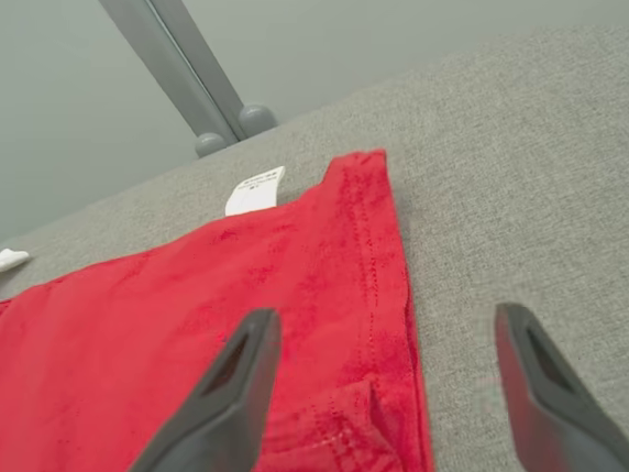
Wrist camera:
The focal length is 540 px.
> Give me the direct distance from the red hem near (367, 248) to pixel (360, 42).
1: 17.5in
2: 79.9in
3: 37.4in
1
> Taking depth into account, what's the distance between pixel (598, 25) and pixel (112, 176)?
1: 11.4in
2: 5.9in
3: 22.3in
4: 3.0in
3
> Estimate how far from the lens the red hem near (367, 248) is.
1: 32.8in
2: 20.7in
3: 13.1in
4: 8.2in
4
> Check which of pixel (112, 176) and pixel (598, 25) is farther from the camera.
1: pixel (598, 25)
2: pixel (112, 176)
2
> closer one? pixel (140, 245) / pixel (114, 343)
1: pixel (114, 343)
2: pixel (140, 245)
1
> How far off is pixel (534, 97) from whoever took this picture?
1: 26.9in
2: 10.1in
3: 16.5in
2
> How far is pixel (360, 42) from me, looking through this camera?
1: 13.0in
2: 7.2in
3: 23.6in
3
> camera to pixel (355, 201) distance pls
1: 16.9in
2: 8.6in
2
